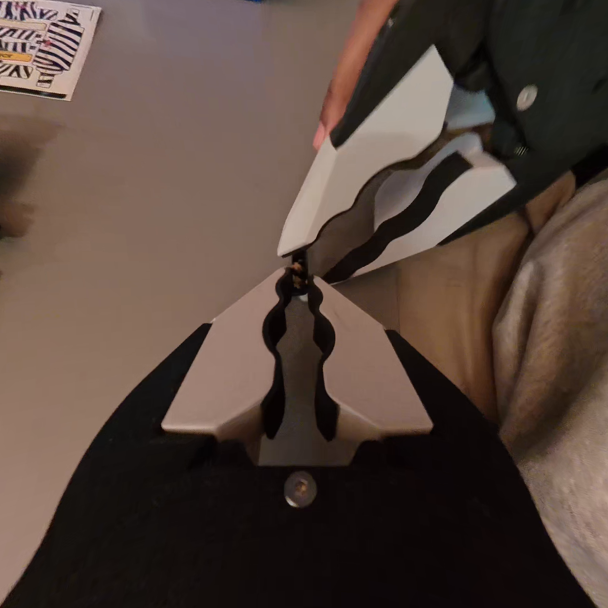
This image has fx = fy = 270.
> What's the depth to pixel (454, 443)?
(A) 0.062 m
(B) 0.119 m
(A)
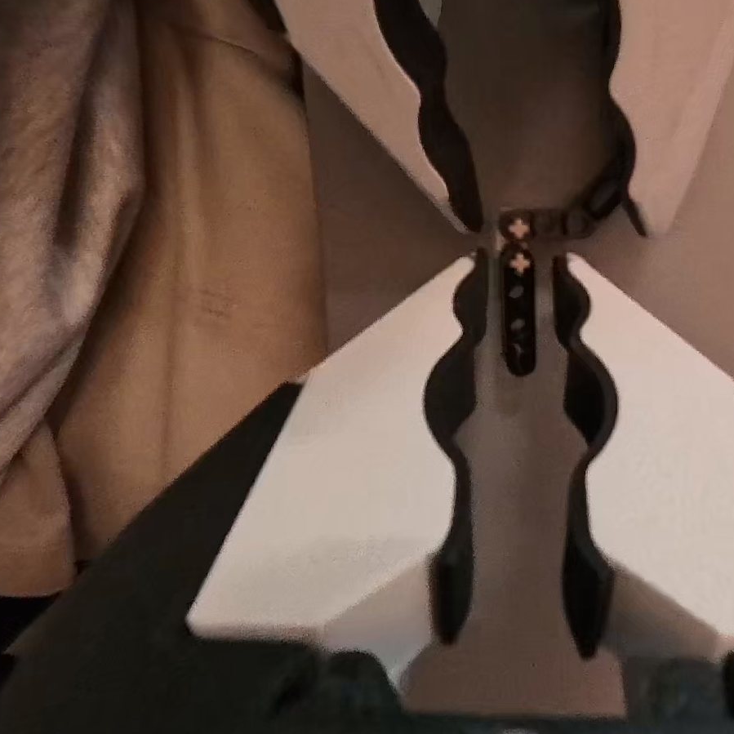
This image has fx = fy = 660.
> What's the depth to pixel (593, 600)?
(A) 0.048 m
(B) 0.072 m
(B)
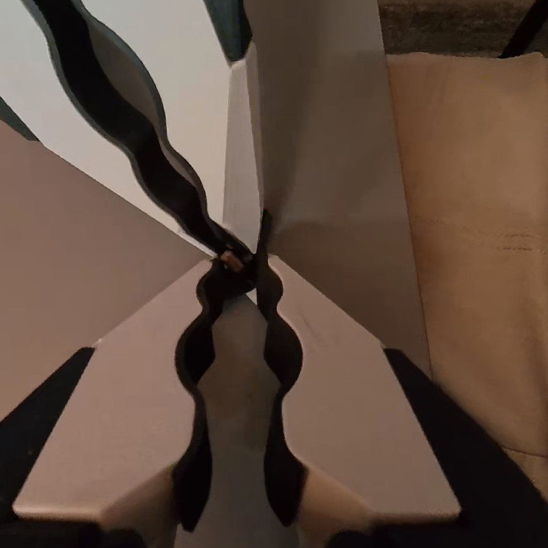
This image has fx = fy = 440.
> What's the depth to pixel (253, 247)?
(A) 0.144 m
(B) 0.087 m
(A)
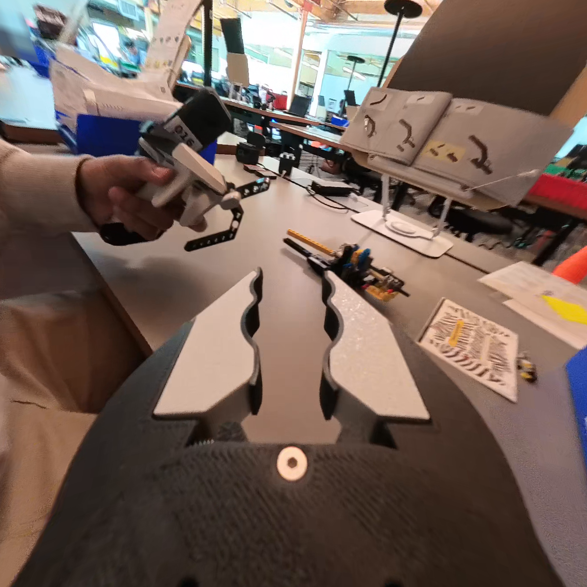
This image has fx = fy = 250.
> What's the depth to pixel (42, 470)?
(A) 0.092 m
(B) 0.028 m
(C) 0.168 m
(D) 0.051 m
(C)
